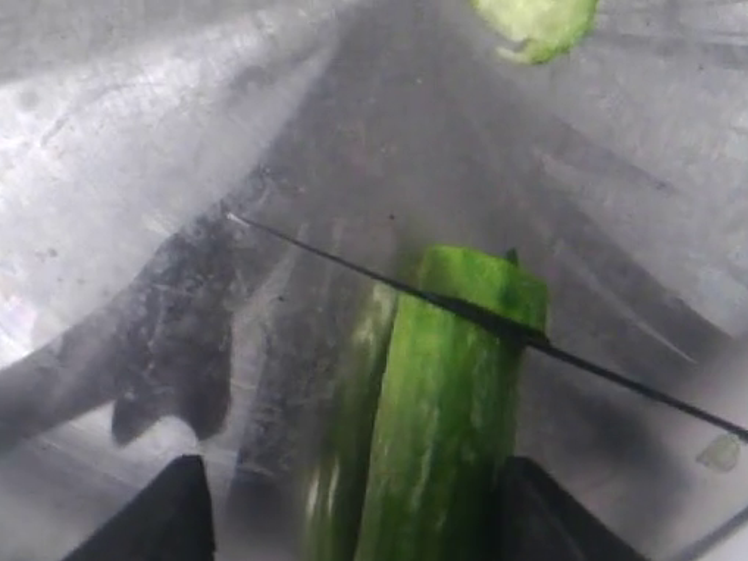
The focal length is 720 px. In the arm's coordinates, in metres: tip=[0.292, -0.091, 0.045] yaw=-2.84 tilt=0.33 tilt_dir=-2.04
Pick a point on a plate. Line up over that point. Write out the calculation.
Plate: at (68, 188)
Spot straight below the gripper: (336, 480)
Error right in the picture ≈ -0.044 m
Error up in the picture ≈ 0.053 m
Picture right, in the arm's axes = (cos(yaw), sin(yaw)) = (cos(-2.84), sin(-2.84)) = (-0.955, -0.297)
Picture up, in the arm's axes = (-sin(yaw), cos(yaw)) = (0.297, -0.955)
Move = error right × picture right + error up × picture up = -0.044 × (-0.955, -0.297) + 0.053 × (0.297, -0.955) = (0.058, -0.038) m
New position = tip + move = (0.292, -0.091) + (0.058, -0.038) = (0.350, -0.129) m
Distance to move = √(0.058² + (-0.038)²) = 0.069 m
Already lined up (within 0.02 m)? 0.069 ≥ 0.02, so no
